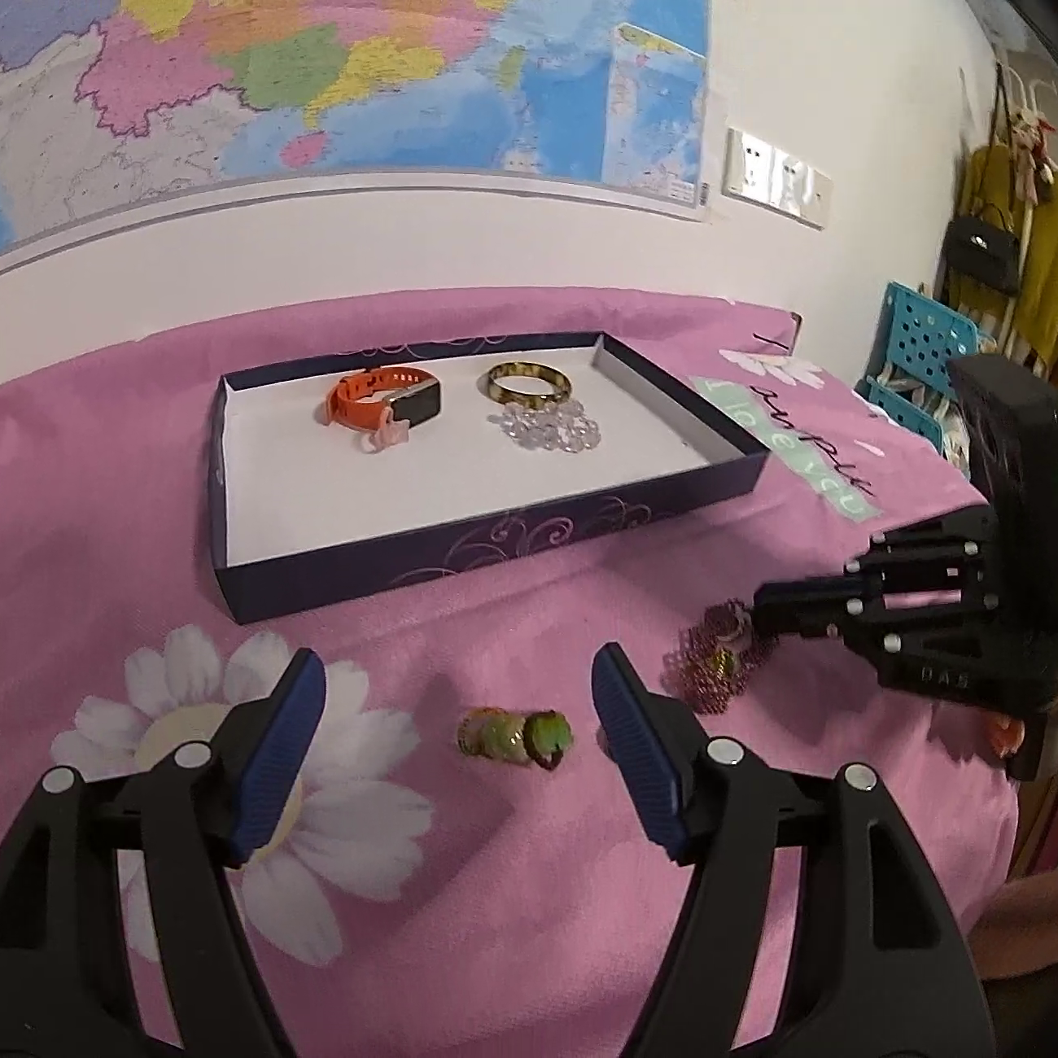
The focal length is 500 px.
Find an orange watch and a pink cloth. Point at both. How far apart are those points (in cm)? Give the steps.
Orange watch: pixel (410, 391), depth ≈ 28.7 cm
Pink cloth: pixel (514, 920), depth ≈ 11.0 cm
Gap across the image ≈ 19.7 cm
Depth gap = 28.7 - 11.0 = 17.7 cm
Distance = √(gap across the image² + depth gap²) = √(19.7² + 17.7²) = 26.5 cm
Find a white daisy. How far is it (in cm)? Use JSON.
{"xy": [789, 369], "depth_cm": 46.8}
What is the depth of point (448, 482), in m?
0.263
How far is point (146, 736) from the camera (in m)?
0.143
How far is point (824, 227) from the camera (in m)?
0.494
